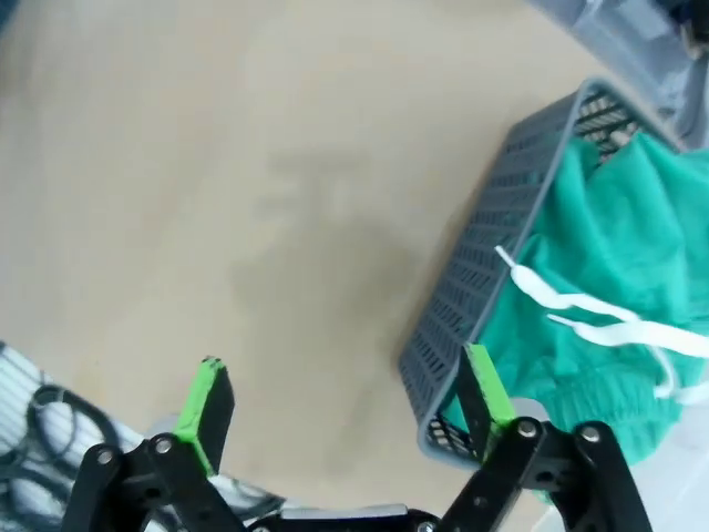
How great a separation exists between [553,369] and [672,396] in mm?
83

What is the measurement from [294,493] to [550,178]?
393 mm

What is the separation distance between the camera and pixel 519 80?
1.130ft

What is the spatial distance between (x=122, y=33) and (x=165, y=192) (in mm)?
176

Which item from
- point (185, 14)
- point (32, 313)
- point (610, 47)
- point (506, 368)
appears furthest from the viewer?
point (610, 47)

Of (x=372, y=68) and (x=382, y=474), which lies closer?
(x=372, y=68)

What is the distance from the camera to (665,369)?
6.92 inches

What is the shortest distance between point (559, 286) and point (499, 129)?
0.646 feet

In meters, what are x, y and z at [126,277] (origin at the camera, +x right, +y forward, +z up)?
(-0.216, 0.341, -0.001)

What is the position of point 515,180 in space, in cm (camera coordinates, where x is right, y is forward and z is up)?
(12.4, 29.2, 7.5)

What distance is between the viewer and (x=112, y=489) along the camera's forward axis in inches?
2.90

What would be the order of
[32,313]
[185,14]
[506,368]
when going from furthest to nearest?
[32,313], [185,14], [506,368]

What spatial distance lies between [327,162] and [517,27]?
24.5cm

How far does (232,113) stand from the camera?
326 millimetres

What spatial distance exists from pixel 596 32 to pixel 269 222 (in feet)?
4.99

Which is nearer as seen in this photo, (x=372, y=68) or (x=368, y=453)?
(x=372, y=68)

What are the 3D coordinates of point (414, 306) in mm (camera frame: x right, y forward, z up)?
(55, 374, -28)

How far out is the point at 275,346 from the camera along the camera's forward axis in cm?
36.7

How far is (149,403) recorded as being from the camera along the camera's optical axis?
1.193 feet

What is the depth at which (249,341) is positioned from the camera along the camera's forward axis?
0.36 m

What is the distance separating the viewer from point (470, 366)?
0.12m

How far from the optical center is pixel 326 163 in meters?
0.34

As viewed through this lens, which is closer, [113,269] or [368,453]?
[113,269]
